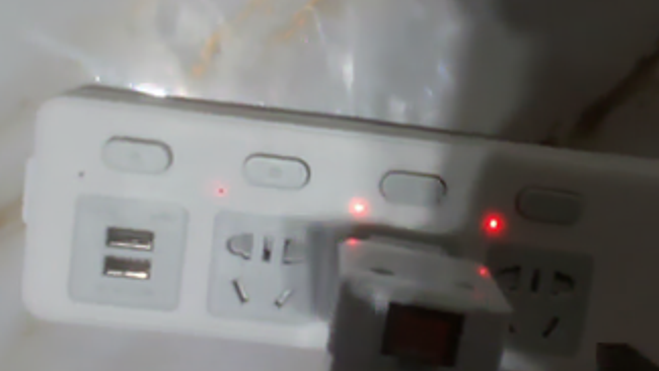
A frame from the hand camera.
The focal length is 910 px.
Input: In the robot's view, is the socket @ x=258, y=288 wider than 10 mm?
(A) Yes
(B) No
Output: (A) Yes
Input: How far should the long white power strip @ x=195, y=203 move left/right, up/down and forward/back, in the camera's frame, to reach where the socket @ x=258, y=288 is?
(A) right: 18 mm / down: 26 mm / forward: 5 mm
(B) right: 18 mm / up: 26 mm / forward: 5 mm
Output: (A) right: 18 mm / down: 26 mm / forward: 5 mm
